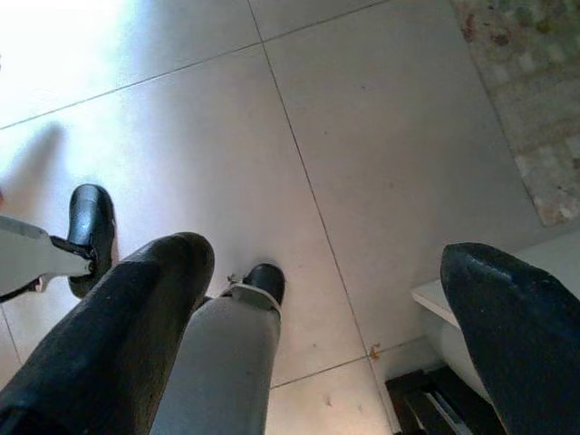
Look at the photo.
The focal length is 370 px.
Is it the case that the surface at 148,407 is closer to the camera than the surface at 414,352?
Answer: yes
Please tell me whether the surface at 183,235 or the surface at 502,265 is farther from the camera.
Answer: My answer is the surface at 183,235.
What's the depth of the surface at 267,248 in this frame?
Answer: The camera is 62 cm from the surface at 267,248.
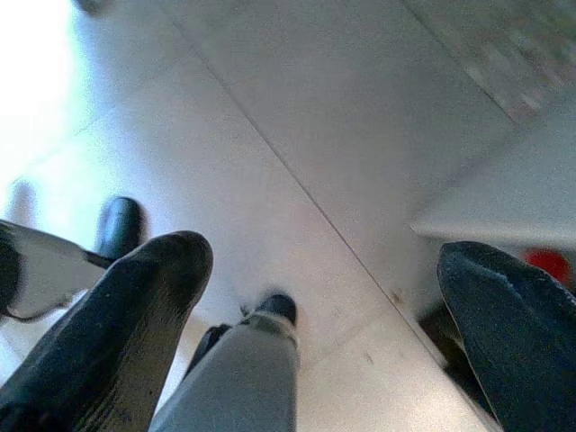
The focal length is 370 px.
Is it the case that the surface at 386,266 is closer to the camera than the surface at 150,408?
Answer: no
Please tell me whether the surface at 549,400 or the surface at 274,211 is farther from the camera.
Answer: My answer is the surface at 274,211.
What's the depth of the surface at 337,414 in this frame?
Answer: The camera is 63 cm from the surface at 337,414.
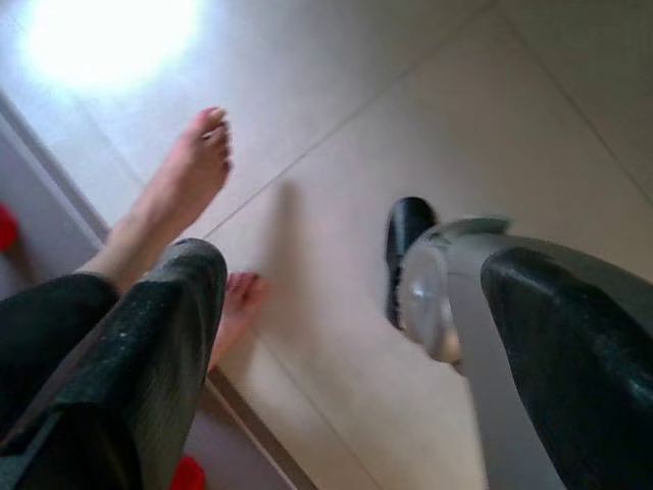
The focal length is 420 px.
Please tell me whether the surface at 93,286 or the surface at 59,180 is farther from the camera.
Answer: My answer is the surface at 59,180.
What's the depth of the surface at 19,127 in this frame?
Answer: The camera is 66 cm from the surface at 19,127.
